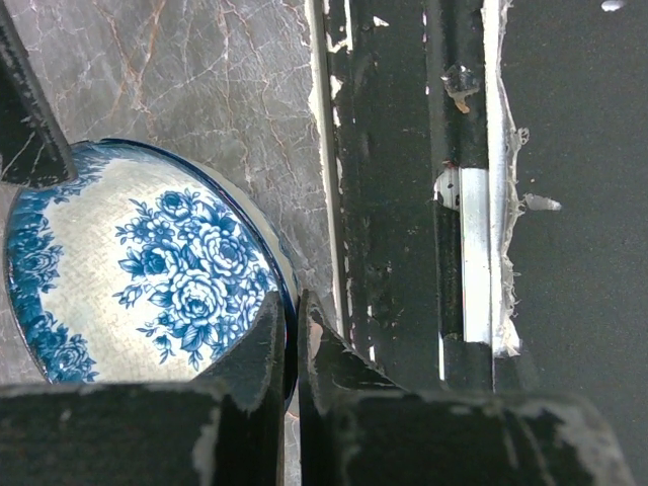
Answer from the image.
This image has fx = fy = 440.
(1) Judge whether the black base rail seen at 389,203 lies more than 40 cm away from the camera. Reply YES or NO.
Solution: NO
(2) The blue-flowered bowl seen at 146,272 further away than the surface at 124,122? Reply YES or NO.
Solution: NO
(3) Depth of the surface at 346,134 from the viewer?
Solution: around 18.1 cm
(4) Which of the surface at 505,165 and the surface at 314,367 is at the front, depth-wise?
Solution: the surface at 314,367
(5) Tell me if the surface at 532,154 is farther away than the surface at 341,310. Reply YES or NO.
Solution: NO
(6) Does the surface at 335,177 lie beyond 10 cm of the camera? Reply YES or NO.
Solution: YES
